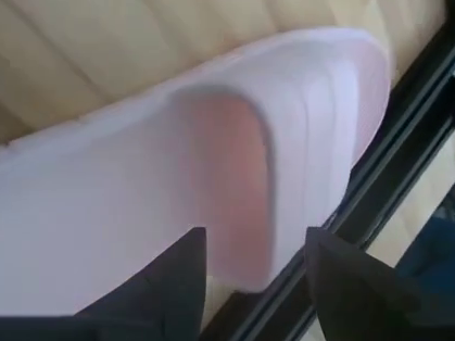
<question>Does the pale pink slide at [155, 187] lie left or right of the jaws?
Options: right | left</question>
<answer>left</answer>
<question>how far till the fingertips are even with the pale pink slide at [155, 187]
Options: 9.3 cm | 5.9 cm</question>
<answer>5.9 cm</answer>
